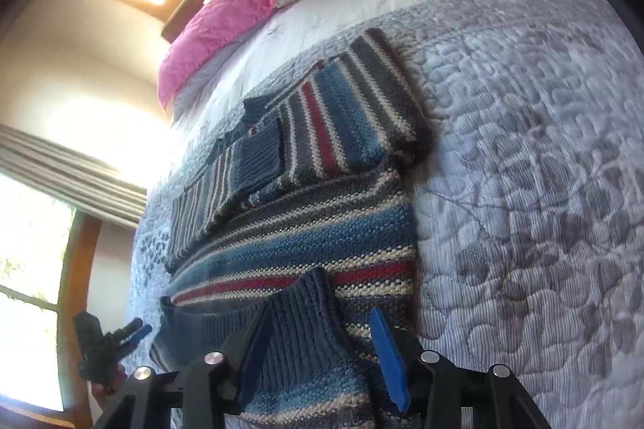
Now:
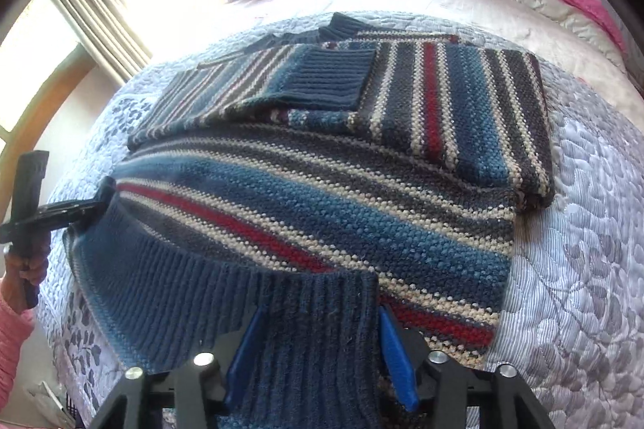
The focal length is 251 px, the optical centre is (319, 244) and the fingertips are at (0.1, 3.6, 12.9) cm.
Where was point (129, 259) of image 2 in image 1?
[202, 338]
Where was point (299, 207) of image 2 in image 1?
[277, 253]
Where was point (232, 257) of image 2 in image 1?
[253, 301]
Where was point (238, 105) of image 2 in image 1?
[219, 211]
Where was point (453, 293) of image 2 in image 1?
[371, 249]
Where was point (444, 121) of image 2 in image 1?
[333, 141]
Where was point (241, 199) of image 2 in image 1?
[247, 267]
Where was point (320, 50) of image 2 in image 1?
[248, 140]
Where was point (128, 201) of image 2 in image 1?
[186, 306]
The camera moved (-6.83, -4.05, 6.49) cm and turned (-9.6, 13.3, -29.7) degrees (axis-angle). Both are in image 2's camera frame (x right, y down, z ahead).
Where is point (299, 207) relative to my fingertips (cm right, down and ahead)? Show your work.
Match in image 1: (277, 253)
Lens distortion: small
With the camera's turn undone = (277, 253) rotated by (9.6, -13.3, 29.7) degrees = (227, 172)
Shift in x = 227 - 299 = -72 px
Pixels from centre = 227 - 319 = -92 px
Depth = (focal length × move right - pixels from centre × move ahead) / shift = (251 × (-6.83) - (-92) × 6.49) / (-72) = (-1714.33 - (-597.08)) / (-72) = -1117.25 / (-72) = 15.5 cm
Right of the camera = (x - centre x) × depth / focal length = (299 - 319) × 15.5 / 251 = -1.2 cm
Down from the camera = (y - centre y) × depth / focal length = (207 - 244) × 15.5 / 251 = -2.3 cm
From the fingertips = (right, down, depth) - fingertips = (-1.2, -2.3, 15.5) - (0.1, 3.6, 12.9) = (-1.3, -5.9, 2.6) cm
Between the fingers? no
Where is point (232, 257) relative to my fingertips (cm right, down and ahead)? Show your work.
Match in image 1: (253, 301)
Lens distortion: small
With the camera's turn undone = (253, 301) rotated by (9.6, -13.3, 29.7) degrees = (178, 204)
Shift in x = 178 - 232 = -54 px
Pixels from centre = 178 - 319 = -141 px
Depth = (focal length × move right - pixels from centre × move ahead) / shift = (251 × (-6.83) - (-141) × 6.49) / (-54) = (-1714.33 - (-915.09)) / (-54) = -799.24 / (-54) = 14.8 cm
Right of the camera ≈ -5.3 cm
Down from the camera ≈ 0.8 cm
From the fingertips = (right, down, depth) - fingertips = (-5.3, 0.8, 14.8) - (0.1, 3.6, 12.9) = (-5.4, -2.8, 1.9) cm
Between the fingers? no
